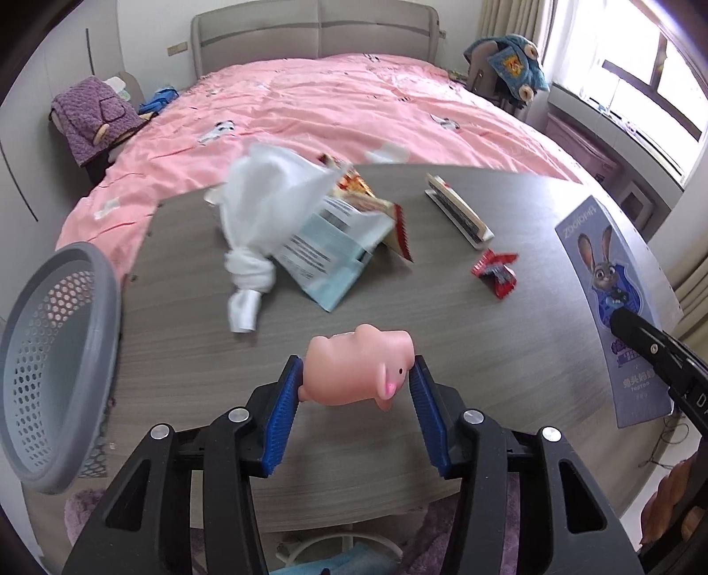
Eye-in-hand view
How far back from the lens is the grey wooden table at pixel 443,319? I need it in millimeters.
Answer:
180 millimeters
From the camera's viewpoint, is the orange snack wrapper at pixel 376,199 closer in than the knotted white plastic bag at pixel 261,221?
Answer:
no
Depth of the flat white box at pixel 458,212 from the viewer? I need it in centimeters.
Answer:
22.0 centimeters
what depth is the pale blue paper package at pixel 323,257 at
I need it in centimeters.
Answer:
17.2 centimeters
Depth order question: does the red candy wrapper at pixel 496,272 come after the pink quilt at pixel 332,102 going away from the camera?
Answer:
no
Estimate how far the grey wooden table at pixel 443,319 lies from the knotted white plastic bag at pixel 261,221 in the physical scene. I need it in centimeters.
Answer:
13.5 centimeters
